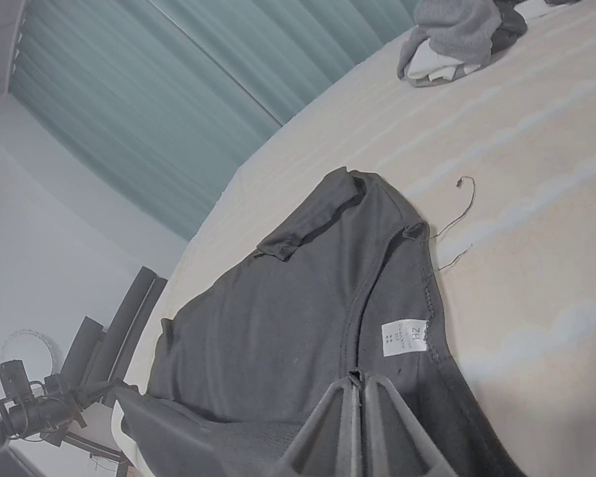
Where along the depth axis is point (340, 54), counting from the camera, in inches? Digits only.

50.0

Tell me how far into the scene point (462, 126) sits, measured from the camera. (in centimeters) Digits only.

20.2

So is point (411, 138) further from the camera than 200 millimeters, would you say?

yes

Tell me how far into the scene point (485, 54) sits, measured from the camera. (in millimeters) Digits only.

220

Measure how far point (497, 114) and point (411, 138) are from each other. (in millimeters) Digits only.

98

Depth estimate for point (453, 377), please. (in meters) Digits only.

0.094

